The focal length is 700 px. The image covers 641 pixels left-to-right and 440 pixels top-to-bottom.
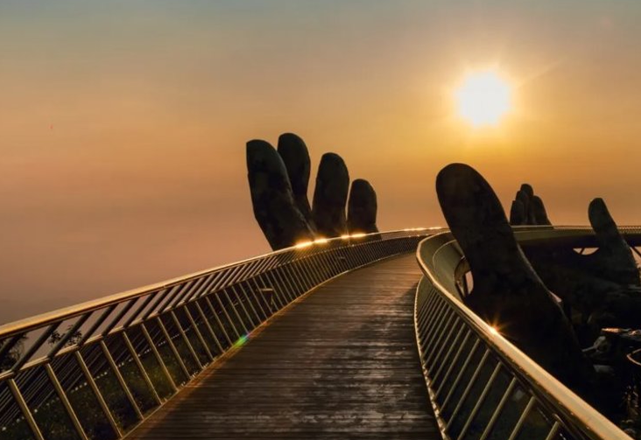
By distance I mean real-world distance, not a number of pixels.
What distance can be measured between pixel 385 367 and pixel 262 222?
19012 millimetres

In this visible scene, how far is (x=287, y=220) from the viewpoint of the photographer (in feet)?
92.6

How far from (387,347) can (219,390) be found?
373 cm

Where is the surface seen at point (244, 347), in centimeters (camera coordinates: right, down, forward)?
(-126, 214, 1161)

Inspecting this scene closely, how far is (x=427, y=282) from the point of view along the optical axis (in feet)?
50.4

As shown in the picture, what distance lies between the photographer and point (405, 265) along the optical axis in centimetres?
2968

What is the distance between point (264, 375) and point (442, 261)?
12.3m

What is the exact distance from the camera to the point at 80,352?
6.28 m

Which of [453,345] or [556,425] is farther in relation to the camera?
[453,345]

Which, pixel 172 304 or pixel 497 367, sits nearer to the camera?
pixel 497 367

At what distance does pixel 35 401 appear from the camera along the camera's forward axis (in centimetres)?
653

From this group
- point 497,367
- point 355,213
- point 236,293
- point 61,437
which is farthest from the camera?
point 355,213

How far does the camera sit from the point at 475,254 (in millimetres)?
18587

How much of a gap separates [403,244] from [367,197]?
352cm

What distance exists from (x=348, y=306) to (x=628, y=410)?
9.14m

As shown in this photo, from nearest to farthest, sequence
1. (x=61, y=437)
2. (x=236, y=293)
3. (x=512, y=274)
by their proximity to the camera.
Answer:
1. (x=61, y=437)
2. (x=236, y=293)
3. (x=512, y=274)

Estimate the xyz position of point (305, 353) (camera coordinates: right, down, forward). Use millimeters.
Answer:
(-242, 2131, 11011)

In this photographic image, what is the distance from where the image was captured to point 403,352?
1114 centimetres

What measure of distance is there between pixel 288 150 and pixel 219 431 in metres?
26.7

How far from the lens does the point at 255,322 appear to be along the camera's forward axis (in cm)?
1421

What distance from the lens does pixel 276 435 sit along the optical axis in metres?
6.82

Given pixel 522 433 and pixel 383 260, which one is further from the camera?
pixel 383 260

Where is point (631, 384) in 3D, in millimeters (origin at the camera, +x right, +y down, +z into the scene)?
(9251, 4891, 20324)
